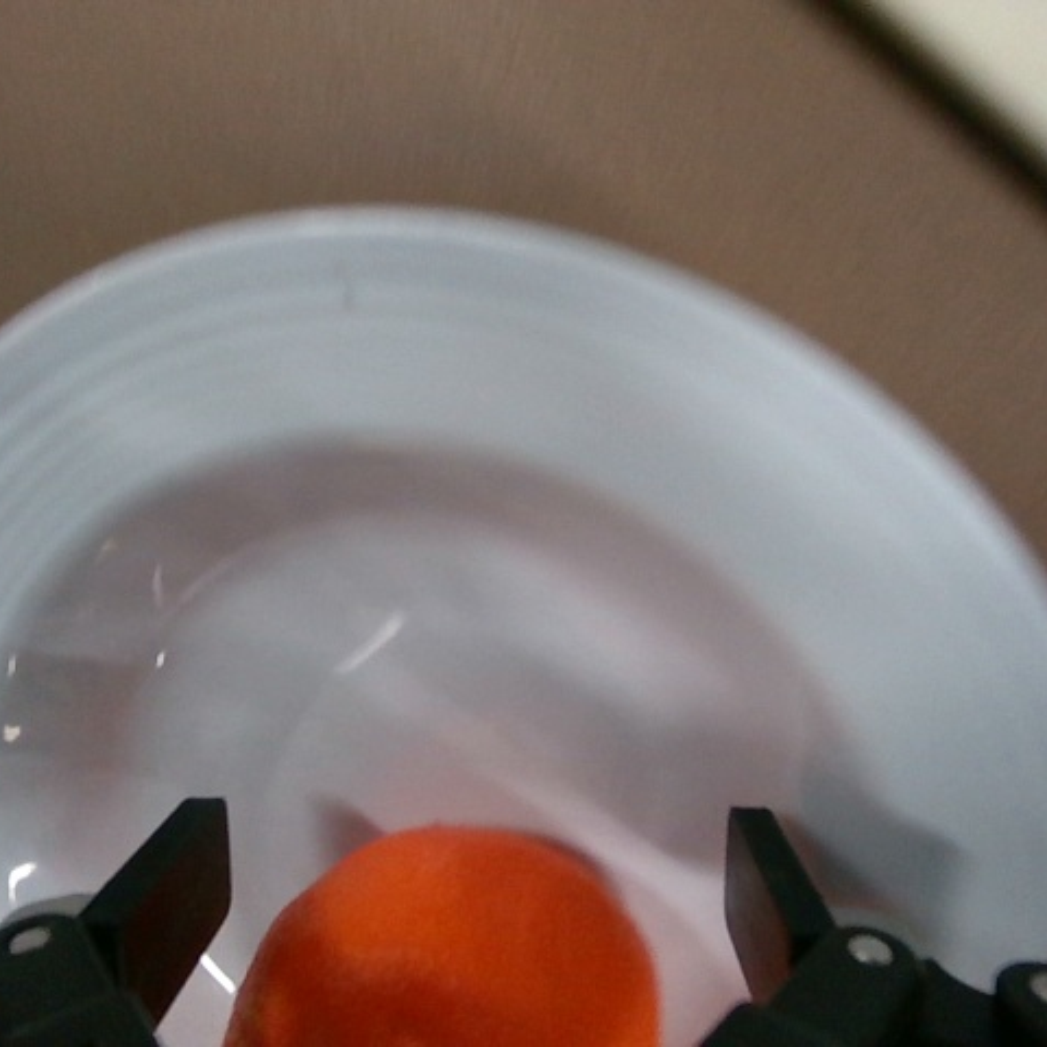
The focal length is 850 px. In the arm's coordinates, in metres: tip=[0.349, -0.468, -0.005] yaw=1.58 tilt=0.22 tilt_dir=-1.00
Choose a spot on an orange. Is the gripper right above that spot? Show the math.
Orange: pixel (450, 947)
Where the gripper would land: (479, 852)
Error right in the picture ~ 0.006 m, after correcting for the viewing angle (in raw pixels, the point is left of the landing spot)
Error up in the picture ~ 0.010 m, after correcting for the viewing angle (in raw pixels, the point is below the landing spot)
Picture right, in the arm's axes = (cos(yaw), sin(yaw)) = (cos(1.58), sin(1.58)) = (-0.009, 1.000)
Picture up, in the arm's axes = (-sin(yaw), cos(yaw)) = (-1.000, -0.009)
Move = error right * picture right + error up * picture up = 0.006 * (-0.009, 1.000) + 0.010 * (-1.000, -0.009) = (-0.010, 0.006) m
New position = tip + move = (0.349, -0.468) + (-0.010, 0.006) = (0.339, -0.462) m
Length of the move = sqrt((-0.010)**2 + 0.006**2) = 0.012 m
Lined up (within 0.02 m)? 0.012 < 0.02, so yes
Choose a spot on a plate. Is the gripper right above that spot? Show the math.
Plate: pixel (483, 304)
Where the gripper would land: (479, 852)
Error right in the picture ~ 0.011 m
Error up in the picture ~ 0.101 m
Picture right, in the arm's axes = (cos(yaw), sin(yaw)) = (cos(1.58), sin(1.58)) = (-0.009, 1.000)
Picture up, in the arm's axes = (-sin(yaw), cos(yaw)) = (-1.000, -0.009)
Move = error right * picture right + error up * picture up = 0.011 * (-0.009, 1.000) + 0.101 * (-1.000, -0.009) = (-0.101, 0.010) m
New position = tip + move = (0.349, -0.468) + (-0.101, 0.010) = (0.248, -0.458) m
Length of the move = sqrt((-0.101)**2 + 0.010**2) = 0.101 m
Lined up (within 0.02 m)? 0.101 >= 0.02, so no
